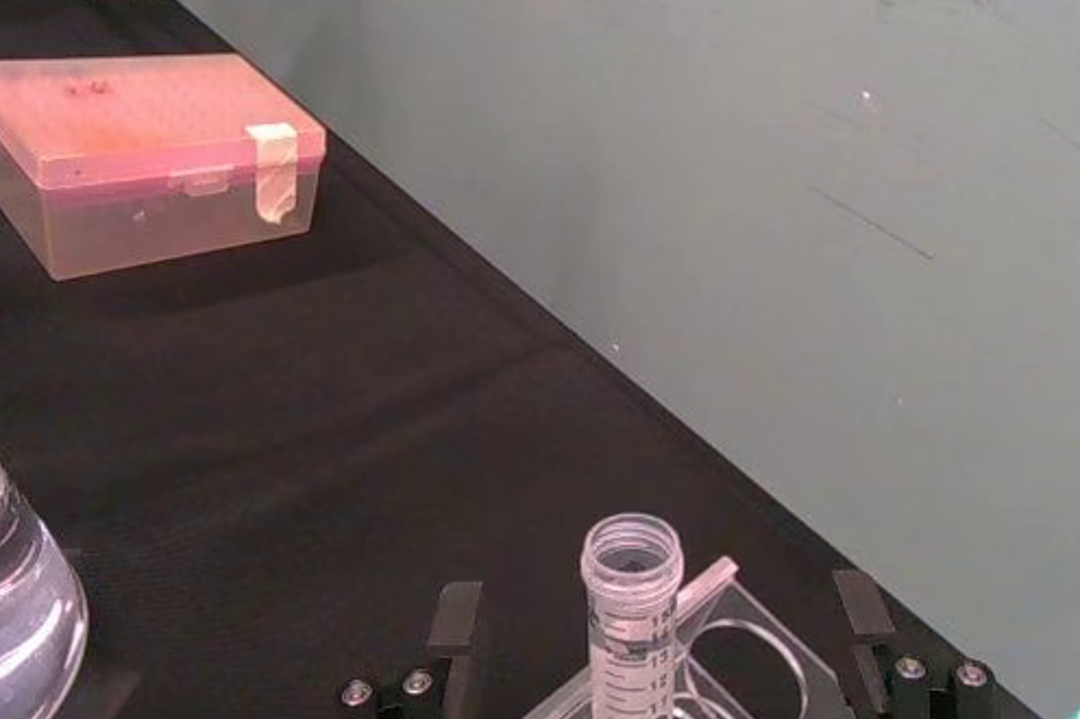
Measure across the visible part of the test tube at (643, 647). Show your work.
Real size ≈ 1.6 cm
Edge pixels: (588, 647), (676, 647)
Size in the image = 676 - 588 = 88 px
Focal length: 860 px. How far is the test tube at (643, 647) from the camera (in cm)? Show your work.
Depth = focal length · real size / size in the image = 860 · 1.6 / 88 = 15.6 cm
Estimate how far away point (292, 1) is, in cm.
108.0
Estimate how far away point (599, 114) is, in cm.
80.8
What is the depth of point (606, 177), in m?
0.83
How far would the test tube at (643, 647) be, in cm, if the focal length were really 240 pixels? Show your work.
Depth = focal length · real size / size in the image = 240 · 1.6 / 88 = 4.4 cm
